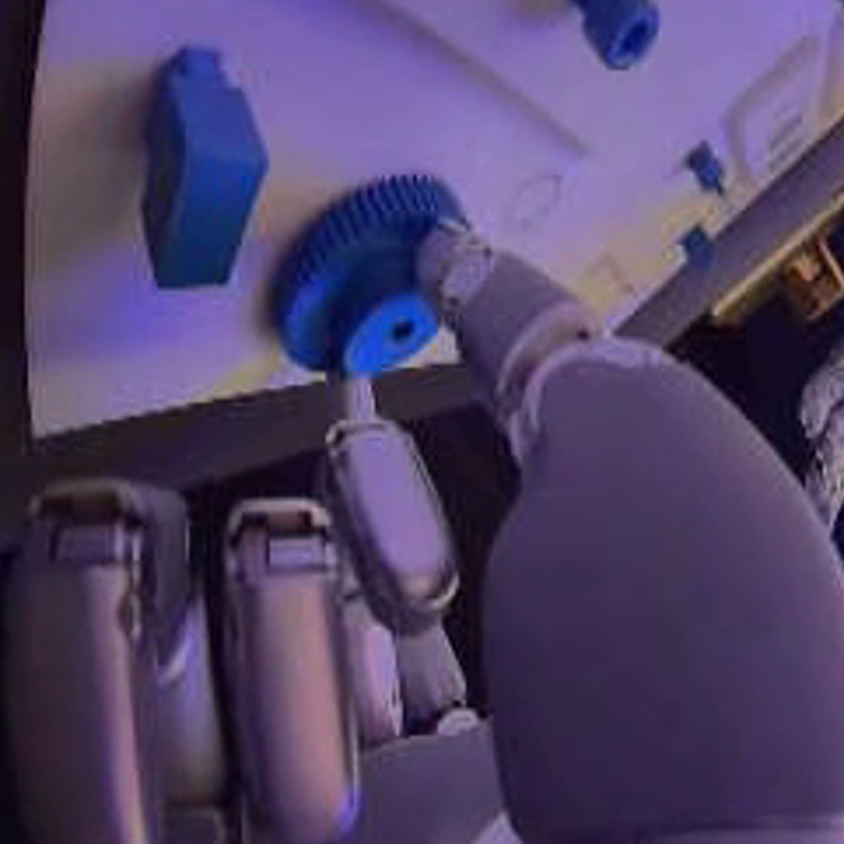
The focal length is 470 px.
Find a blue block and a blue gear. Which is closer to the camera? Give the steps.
Blue block: at (204, 141), depth ≈ 5.0 cm
Blue gear: at (344, 299), depth ≈ 12.2 cm
Compare the depths: 5.0 < 12.2
Answer: blue block
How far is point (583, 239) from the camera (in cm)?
20.5
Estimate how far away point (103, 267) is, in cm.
7.5
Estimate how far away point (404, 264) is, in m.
0.121
